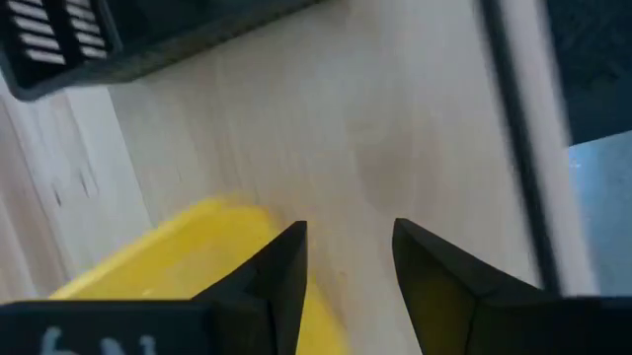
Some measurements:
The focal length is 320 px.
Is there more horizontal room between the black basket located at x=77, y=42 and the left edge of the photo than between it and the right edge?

No.

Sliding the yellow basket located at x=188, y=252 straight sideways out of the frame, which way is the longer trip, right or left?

Right.

